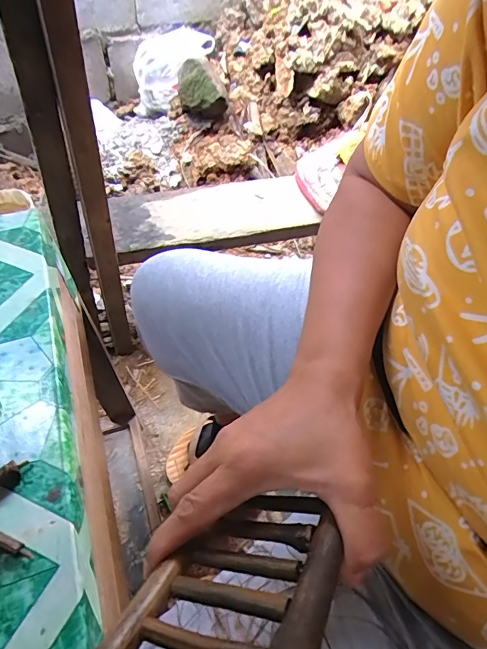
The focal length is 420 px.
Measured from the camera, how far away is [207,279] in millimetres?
465

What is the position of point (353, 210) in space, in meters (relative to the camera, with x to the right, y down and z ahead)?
(0.093, -0.096, 0.351)

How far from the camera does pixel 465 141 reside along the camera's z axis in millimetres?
217

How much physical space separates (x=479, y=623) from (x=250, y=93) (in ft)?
4.70

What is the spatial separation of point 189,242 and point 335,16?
0.90 meters

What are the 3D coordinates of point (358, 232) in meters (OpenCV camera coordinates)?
(0.094, -0.076, 0.341)

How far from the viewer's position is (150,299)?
488 millimetres

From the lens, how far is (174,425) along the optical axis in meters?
0.93

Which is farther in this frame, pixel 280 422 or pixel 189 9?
pixel 189 9

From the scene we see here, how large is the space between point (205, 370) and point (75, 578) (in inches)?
10.03

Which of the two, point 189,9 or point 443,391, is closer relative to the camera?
point 443,391

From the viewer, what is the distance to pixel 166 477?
855 mm

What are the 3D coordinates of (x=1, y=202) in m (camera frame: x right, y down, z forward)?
(-0.503, -0.253, 0.863)

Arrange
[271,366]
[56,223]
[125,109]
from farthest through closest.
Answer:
[125,109]
[56,223]
[271,366]

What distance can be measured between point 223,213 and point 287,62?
65.9cm

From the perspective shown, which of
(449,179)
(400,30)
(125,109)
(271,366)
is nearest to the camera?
(449,179)

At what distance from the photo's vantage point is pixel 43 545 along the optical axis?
0.26m

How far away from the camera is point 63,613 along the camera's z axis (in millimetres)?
239

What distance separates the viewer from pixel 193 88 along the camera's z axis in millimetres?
1213

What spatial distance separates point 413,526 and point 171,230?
0.74 metres

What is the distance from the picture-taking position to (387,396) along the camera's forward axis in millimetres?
331

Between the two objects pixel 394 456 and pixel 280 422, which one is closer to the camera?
pixel 280 422

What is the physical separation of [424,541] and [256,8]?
1590 millimetres
